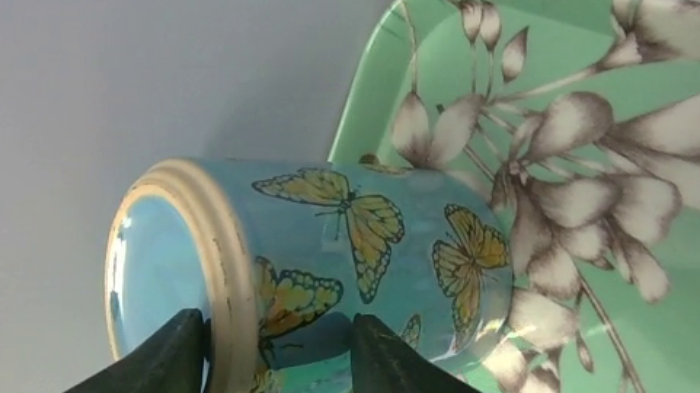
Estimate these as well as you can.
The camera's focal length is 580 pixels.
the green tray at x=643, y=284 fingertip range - 4.2 in
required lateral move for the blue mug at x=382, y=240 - right
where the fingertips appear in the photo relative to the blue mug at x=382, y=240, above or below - below
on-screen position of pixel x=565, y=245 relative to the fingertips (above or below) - above
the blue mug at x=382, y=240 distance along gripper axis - 1.0 in
